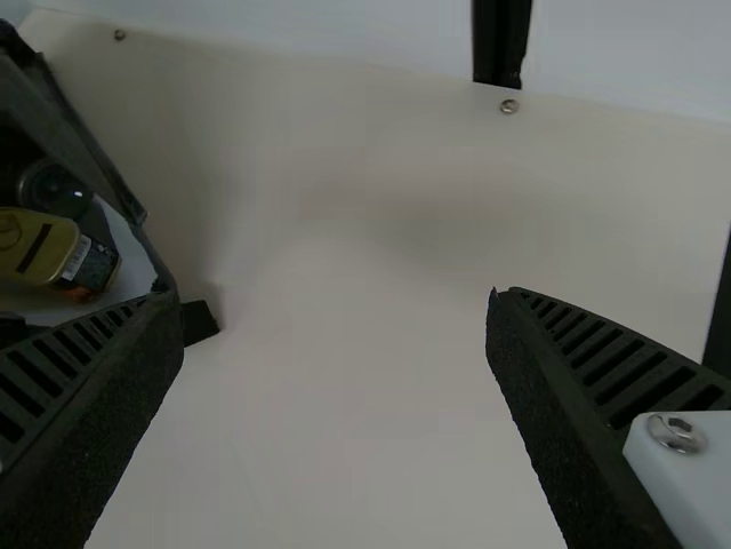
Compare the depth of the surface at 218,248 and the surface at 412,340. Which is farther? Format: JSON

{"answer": "surface at 218,248"}

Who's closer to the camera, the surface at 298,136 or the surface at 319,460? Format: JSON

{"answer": "surface at 319,460"}

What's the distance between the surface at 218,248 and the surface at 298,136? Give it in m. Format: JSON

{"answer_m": 0.117}

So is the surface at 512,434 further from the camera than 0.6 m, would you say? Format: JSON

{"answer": false}

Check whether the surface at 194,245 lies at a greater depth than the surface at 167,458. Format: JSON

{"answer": true}

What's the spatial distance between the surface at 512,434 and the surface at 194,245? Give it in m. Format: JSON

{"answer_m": 0.276}

